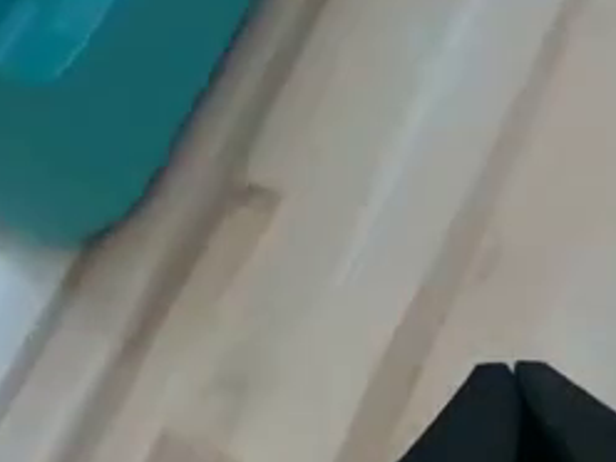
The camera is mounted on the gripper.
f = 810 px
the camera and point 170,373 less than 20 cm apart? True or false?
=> False
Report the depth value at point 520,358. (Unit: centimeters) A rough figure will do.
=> ~25 cm
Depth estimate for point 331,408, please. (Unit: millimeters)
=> ~275 mm
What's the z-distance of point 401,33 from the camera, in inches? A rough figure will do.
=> ~13 in
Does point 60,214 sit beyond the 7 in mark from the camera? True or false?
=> True
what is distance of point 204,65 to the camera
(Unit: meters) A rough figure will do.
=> ~0.36 m
